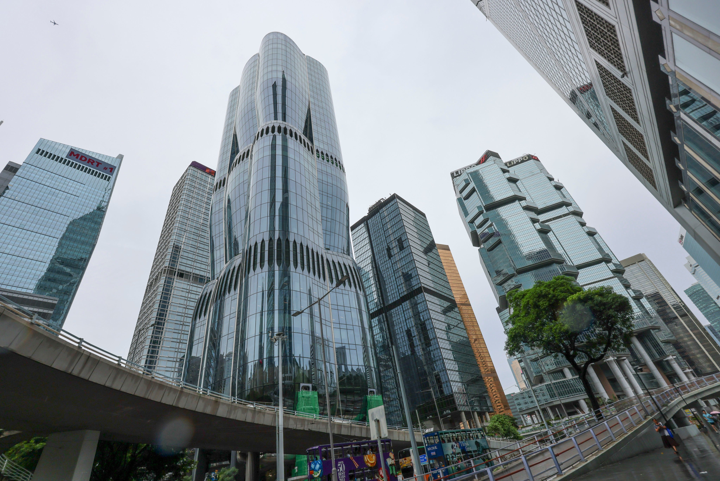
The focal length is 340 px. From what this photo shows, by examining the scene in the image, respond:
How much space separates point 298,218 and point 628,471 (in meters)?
62.6

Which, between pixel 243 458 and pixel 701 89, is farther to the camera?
pixel 243 458

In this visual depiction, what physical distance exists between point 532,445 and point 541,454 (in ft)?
13.7

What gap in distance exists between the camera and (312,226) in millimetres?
72562

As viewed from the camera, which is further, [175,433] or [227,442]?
[227,442]

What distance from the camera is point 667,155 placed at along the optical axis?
26.7 metres

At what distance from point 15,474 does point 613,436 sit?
3563 centimetres

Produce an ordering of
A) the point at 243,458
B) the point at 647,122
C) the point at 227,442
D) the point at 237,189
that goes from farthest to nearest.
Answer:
the point at 237,189 → the point at 243,458 → the point at 227,442 → the point at 647,122

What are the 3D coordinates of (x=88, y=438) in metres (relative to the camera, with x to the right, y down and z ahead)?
(-14.75, 10.73, 18.67)

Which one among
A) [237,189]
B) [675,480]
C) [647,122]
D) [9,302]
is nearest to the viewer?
[675,480]

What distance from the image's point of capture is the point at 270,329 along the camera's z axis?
181 ft

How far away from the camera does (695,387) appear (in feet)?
133

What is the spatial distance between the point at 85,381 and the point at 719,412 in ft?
132

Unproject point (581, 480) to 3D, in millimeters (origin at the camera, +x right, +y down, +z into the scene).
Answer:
(7624, 8279, 11844)

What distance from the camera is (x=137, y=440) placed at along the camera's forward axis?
24.1 metres

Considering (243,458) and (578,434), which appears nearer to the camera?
(578,434)

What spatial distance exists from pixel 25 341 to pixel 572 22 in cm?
3861

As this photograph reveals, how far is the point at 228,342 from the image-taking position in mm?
59719

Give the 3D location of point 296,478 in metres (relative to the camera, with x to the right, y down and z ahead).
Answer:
(-5.58, 20.99, 30.39)

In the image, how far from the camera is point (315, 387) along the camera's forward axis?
52344 millimetres

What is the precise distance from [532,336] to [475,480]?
23831mm

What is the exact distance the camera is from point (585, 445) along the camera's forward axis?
18047mm

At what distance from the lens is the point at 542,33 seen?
1506 inches
